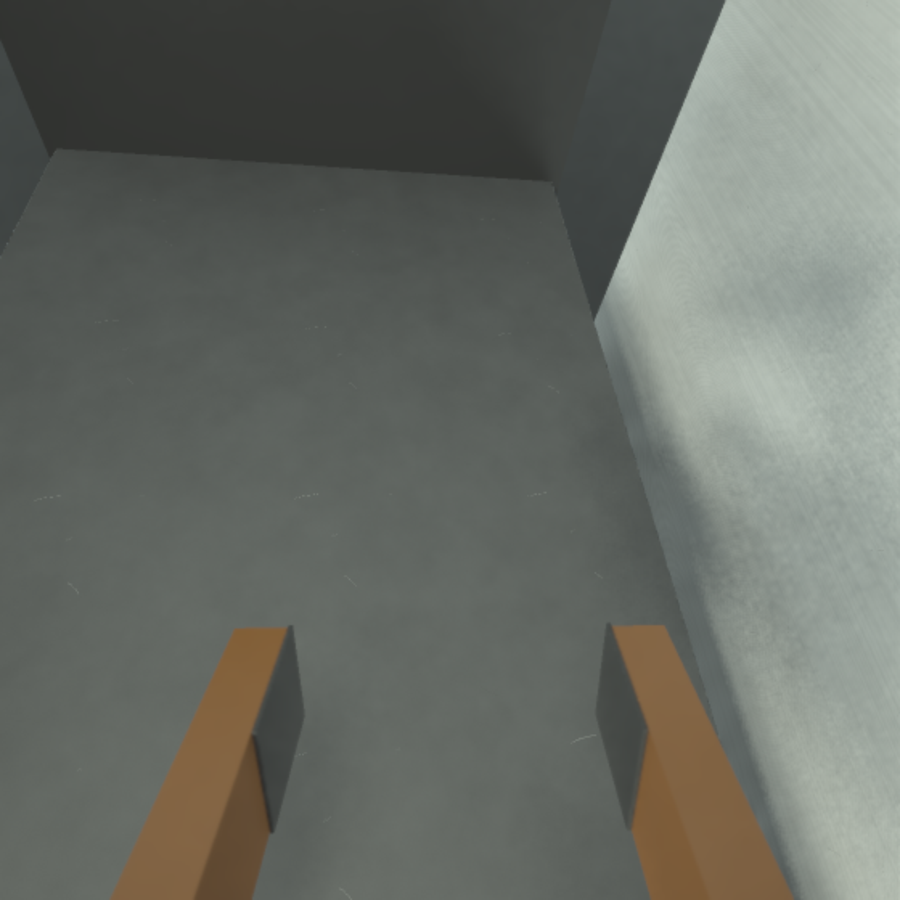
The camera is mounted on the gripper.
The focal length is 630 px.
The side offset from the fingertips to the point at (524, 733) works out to 5.1 cm to the right.
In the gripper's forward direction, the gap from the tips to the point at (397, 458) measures 40.9 cm.
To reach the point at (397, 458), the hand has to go left.
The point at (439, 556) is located 39.1 cm from the end effector's fingertips.
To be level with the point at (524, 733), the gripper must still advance 22.8 cm.
